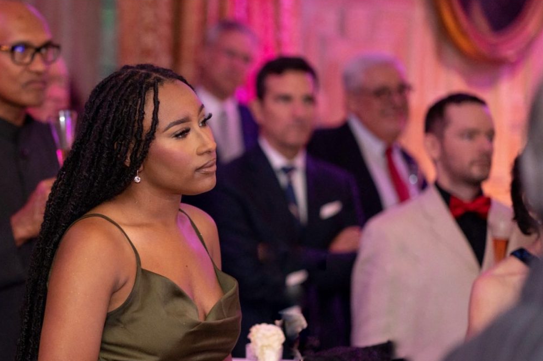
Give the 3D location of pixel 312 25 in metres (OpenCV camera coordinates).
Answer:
(0.35, -1.29, 13.39)

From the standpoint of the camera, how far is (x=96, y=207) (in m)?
4.60

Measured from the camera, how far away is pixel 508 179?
1378cm

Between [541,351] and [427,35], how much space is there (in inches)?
462

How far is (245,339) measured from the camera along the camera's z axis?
23.6 ft

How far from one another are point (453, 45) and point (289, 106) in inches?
217

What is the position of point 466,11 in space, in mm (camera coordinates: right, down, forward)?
(1611, -1389, 13233)

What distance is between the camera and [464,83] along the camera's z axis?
45.3 ft

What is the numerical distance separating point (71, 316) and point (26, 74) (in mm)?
2467

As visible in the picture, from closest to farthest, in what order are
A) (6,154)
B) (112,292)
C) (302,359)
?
(112,292) < (302,359) < (6,154)

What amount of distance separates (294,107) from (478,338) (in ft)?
20.5

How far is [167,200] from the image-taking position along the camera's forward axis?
187 inches

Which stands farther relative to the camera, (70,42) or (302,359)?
(70,42)

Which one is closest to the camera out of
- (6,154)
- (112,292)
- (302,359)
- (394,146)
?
(112,292)

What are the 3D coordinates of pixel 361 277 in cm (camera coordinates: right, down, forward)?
(41, 44, 731)

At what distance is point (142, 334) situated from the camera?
432 cm

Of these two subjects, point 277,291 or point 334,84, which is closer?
point 277,291

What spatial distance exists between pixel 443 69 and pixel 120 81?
931cm

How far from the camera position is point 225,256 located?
24.5 feet

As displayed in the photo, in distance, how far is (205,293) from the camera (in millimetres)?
4766

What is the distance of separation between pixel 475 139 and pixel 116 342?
11.7 feet

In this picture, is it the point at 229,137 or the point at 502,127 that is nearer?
the point at 229,137

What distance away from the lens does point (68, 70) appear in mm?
11234
